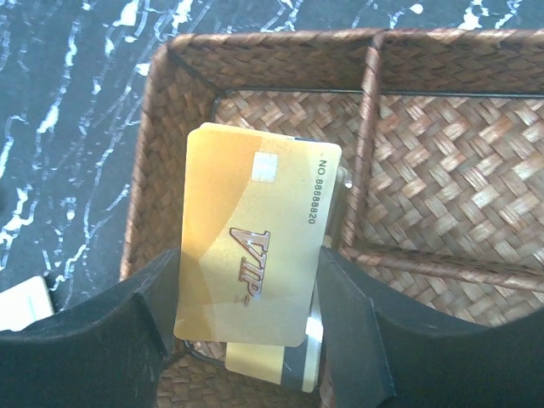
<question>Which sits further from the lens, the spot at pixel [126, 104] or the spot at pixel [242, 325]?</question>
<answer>the spot at pixel [126, 104]</answer>
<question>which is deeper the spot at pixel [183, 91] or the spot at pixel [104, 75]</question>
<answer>the spot at pixel [104, 75]</answer>
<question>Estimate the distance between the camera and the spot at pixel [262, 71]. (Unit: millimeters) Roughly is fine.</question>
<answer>216 millimeters</answer>
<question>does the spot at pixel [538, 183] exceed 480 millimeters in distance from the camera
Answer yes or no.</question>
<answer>no</answer>
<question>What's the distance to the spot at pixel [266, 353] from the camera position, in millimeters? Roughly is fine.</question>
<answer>211 millimeters</answer>
